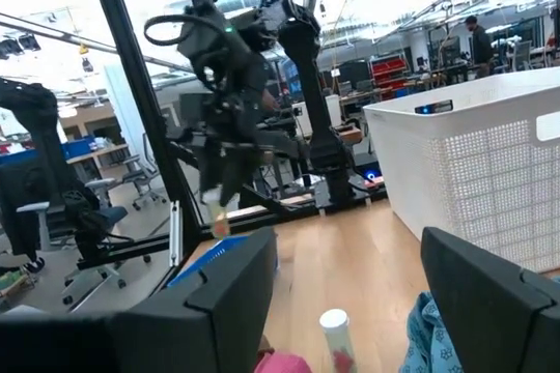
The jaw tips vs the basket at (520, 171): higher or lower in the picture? lower
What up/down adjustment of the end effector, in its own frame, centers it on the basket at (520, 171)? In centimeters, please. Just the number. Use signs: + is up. -5.4
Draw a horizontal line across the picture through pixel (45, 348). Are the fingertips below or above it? above
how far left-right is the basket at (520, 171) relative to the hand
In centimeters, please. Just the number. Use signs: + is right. +19.7
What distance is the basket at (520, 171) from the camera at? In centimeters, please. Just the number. 35.0
